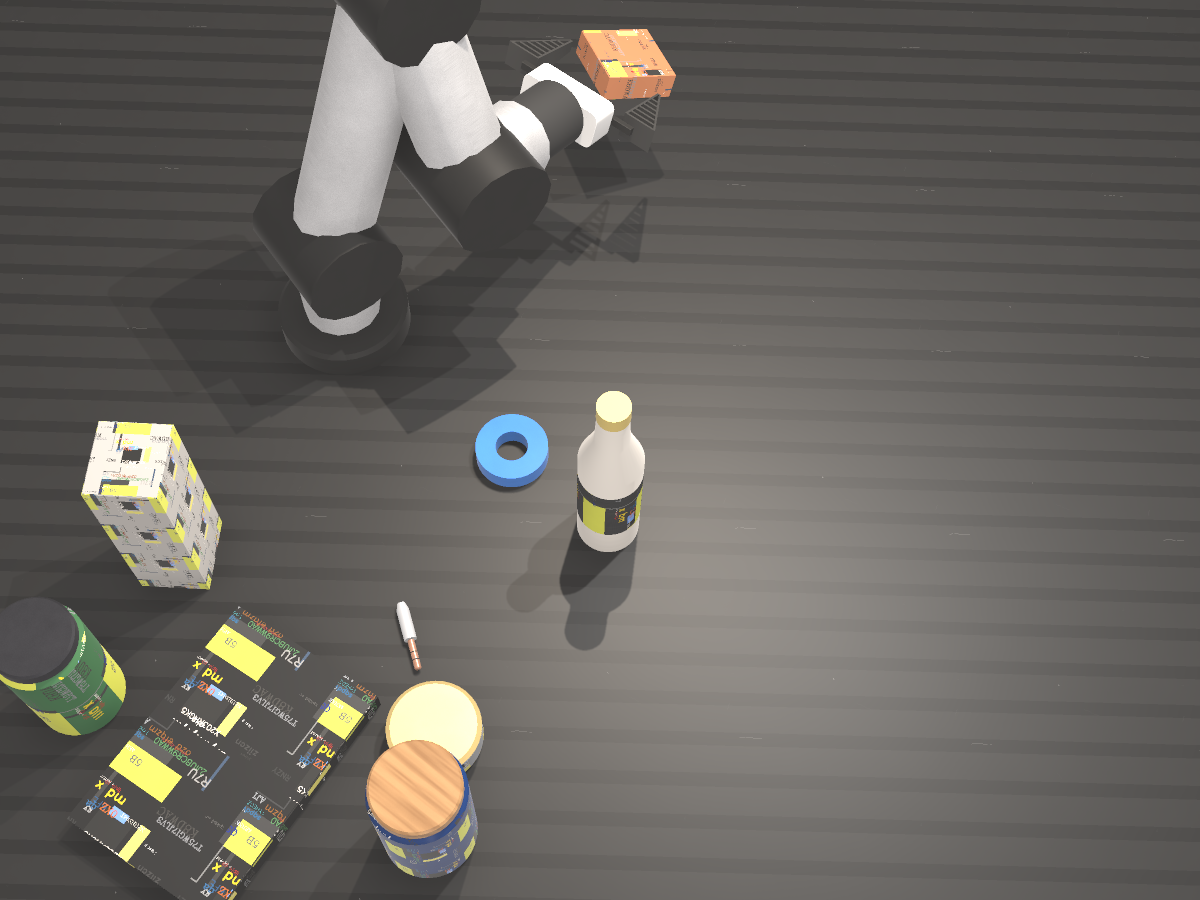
At what distance from the camera does the box at <152, 504> appear? Roughly is fine.
Approx. 1.2 metres.
What's the depth to the jar at <422, 808>? Roughly is fine.
Approx. 1.1 metres.
Give me the range from the camera to the plug at <408, 632>. Roughly is fine.
Approx. 1.4 metres.
distance from the box at <152, 504> to the plug at <408, 632>? Roughly is fine.
Approx. 0.3 metres.
In this image, which is closer: the spot at <401, 285> or the spot at <169, 802>?
The spot at <169, 802>.
